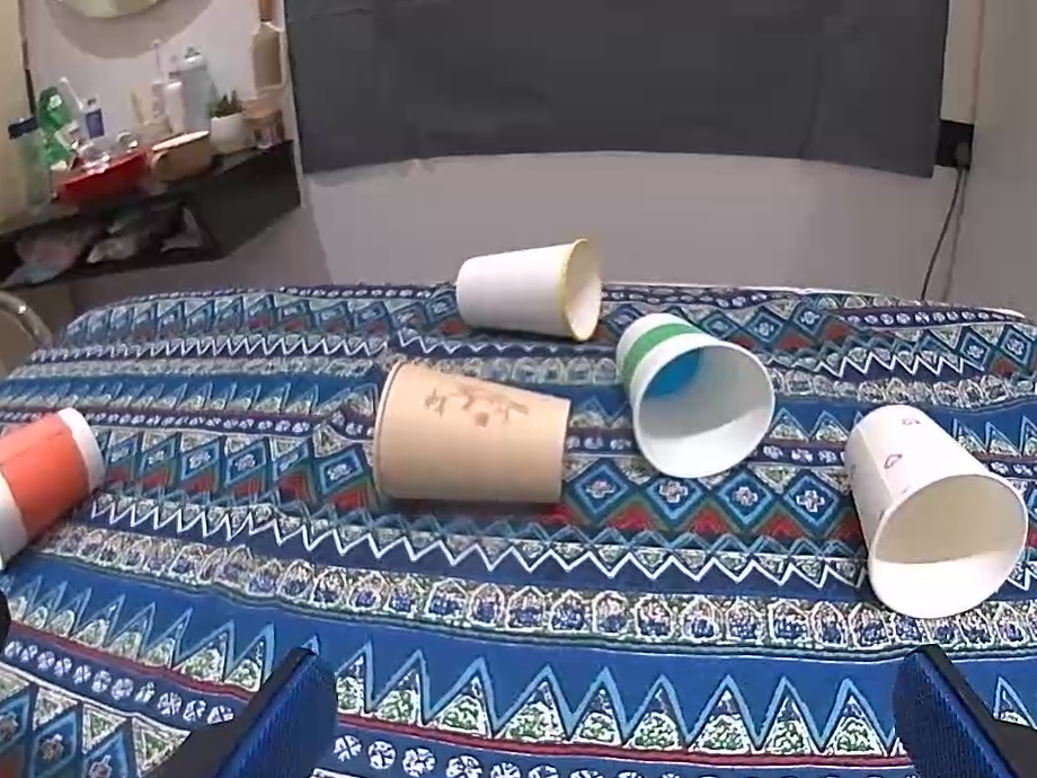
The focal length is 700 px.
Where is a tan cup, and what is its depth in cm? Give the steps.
Pixel: (473, 438)
Endpoints: (373, 428), (565, 445)
Apparent size = √((565 − 373)² + (445 − 428)²) = 193 px
True size ≈ 9.0 cm
Distance from the camera = focal length × true size / apparent size = 700 × 9.0 / 193 = 32.6 cm
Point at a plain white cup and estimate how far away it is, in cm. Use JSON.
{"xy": [530, 288], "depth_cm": 47.0}
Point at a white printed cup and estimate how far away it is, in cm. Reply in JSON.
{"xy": [936, 511], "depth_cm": 29.4}
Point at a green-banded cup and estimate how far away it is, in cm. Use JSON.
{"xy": [699, 404], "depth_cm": 40.9}
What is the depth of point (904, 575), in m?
0.292
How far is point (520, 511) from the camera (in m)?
0.344
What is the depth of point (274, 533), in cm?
32.5
